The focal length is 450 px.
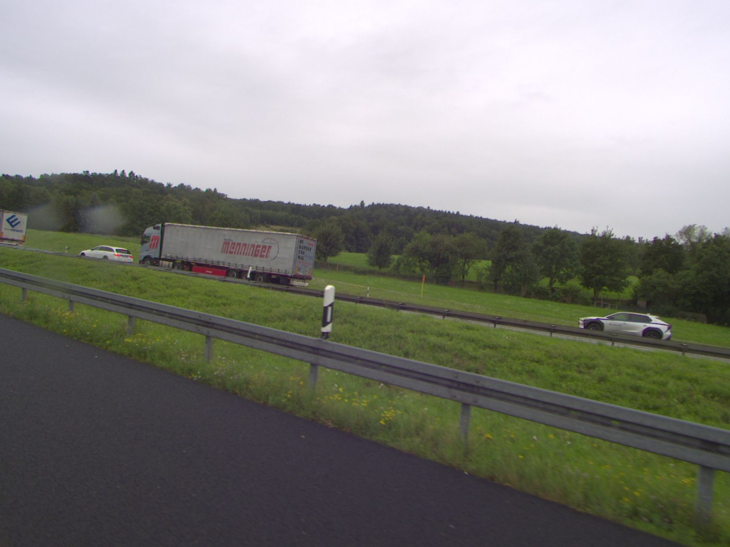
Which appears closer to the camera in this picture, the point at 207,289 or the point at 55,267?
the point at 207,289

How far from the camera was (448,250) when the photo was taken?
212 ft

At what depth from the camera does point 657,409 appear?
6.81 metres

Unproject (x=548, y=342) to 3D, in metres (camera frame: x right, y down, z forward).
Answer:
(4.38, 1.58, 10.62)

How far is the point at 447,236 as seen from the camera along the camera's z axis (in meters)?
70.6

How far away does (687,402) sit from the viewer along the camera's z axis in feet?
22.9

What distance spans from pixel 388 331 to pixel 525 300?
47.0m

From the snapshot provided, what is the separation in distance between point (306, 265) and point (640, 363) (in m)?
25.7

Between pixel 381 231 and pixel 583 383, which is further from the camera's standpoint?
pixel 381 231

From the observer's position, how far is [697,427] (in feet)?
19.7

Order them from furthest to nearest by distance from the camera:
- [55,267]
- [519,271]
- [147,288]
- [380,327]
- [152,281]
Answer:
1. [519,271]
2. [55,267]
3. [152,281]
4. [147,288]
5. [380,327]

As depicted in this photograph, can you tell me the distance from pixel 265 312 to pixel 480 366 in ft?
18.3

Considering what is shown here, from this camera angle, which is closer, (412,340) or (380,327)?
(412,340)

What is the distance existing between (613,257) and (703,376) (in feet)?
229

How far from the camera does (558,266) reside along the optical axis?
6836cm

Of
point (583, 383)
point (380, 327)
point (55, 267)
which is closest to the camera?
point (583, 383)

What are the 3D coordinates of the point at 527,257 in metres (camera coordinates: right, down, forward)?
(23.25, -2.20, 63.90)

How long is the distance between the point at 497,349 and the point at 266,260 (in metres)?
26.2

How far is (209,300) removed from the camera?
12715 mm

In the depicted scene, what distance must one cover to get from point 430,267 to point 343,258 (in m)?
17.7

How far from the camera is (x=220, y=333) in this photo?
6.34 m

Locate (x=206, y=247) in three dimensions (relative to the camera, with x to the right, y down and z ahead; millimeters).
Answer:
(-12619, -2015, 36324)

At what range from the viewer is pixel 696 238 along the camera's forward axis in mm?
69252
